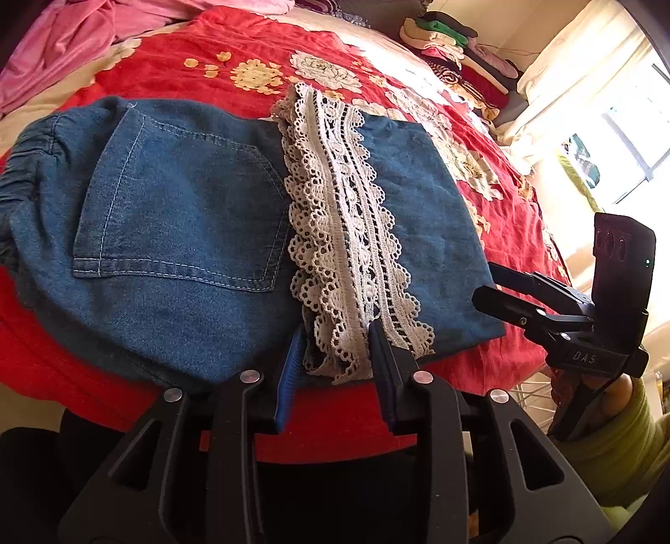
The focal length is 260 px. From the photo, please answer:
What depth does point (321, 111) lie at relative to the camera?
16.2 cm

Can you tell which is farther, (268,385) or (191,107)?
(191,107)

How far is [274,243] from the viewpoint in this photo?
0.132m

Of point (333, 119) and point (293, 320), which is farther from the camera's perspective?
point (333, 119)

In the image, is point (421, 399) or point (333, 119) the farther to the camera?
point (333, 119)

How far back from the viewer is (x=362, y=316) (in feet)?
0.381

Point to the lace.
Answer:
[348,234]

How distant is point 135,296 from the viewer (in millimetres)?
73

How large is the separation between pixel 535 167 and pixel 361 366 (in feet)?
6.654

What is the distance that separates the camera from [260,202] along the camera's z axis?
0.449ft

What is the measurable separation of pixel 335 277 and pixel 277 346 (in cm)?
4.1

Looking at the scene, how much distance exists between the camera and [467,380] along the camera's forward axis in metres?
0.176

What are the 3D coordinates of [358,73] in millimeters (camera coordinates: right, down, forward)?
(40, -323, 341)

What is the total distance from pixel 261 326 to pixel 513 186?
51.0 centimetres

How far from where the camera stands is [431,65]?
47.69 inches

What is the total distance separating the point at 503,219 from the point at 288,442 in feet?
1.197

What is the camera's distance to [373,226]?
15.1 cm

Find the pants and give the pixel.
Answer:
(180, 234)

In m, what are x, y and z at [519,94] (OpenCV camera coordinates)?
(1.432, -1.339, 1.267)
